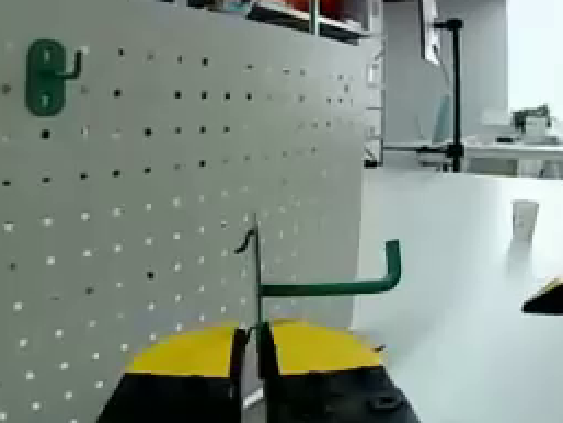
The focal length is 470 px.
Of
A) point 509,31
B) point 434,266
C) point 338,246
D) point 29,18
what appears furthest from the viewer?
point 509,31

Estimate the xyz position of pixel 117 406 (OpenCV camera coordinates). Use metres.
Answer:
(-0.028, 0.036, 0.074)

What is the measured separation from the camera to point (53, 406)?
275 mm

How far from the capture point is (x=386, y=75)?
5.098m

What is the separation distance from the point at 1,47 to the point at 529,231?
3.541 ft

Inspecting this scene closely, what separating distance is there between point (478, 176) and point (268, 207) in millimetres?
1713

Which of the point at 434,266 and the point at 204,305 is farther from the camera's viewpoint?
the point at 434,266

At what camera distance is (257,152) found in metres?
0.398

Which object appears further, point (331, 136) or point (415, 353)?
point (415, 353)

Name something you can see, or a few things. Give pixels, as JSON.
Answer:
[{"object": "green hook", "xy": [331, 288]}]

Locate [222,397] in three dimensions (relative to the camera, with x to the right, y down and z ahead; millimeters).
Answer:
(-10, 35, 80)

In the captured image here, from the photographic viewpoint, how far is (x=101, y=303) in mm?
296

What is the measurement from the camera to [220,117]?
35.6 centimetres

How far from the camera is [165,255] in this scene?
33.5 cm

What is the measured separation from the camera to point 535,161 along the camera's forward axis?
345.3cm

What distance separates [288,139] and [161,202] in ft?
0.510

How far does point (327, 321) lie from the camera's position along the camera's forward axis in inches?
22.10

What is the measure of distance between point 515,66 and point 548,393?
17.177 ft
